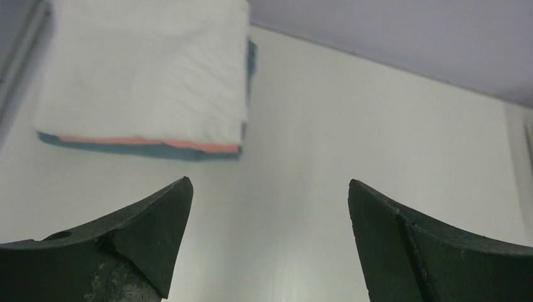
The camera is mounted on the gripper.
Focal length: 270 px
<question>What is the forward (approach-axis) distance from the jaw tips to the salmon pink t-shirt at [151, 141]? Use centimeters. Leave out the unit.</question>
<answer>14.6</answer>
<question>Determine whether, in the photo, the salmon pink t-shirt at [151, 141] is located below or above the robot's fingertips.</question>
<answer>above</answer>
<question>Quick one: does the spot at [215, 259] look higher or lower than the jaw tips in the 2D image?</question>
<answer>lower</answer>
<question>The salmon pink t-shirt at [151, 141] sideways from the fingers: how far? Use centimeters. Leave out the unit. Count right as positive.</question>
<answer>-15.2</answer>
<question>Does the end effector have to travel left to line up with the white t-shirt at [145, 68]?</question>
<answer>yes</answer>
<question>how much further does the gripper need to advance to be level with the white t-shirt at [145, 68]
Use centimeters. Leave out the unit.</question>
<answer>23.0</answer>
